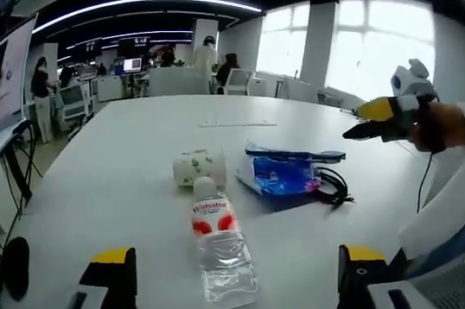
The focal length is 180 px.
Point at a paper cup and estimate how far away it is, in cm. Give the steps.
Pixel: (201, 162)
Endpoints: (173, 167), (225, 168)
Size in pixels = sqrt((225 - 173)^2 + (168 - 167)^2) = 52 px
Actual size ≈ 8.2 cm
Distance = focal length * actual size / size in pixels = 180 * 8.2 / 52 = 28.4 cm
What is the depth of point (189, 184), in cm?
28.7
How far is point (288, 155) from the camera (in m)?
0.34
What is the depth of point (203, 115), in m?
0.68
